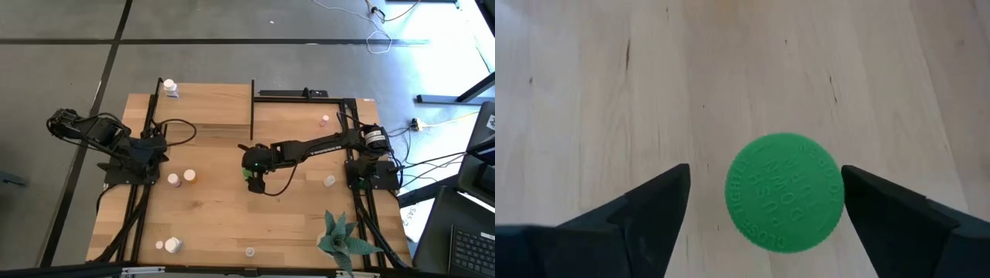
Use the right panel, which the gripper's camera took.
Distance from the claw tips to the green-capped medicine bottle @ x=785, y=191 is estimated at 1 inch.
